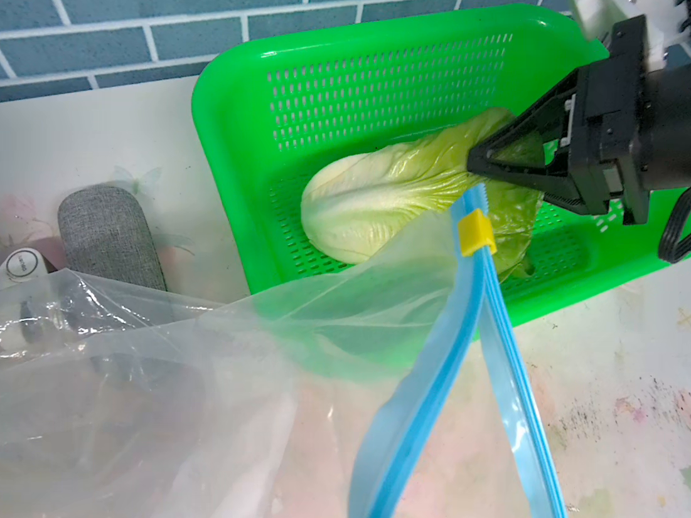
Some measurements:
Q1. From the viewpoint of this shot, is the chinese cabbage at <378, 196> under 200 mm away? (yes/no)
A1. No

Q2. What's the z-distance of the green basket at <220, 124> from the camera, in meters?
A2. Looks like 0.327 m.

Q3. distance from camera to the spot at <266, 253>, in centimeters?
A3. The depth is 28.3 cm.

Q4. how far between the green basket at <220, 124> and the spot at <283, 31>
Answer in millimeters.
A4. That's roughly 201 mm.

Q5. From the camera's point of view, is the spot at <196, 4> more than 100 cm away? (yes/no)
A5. No

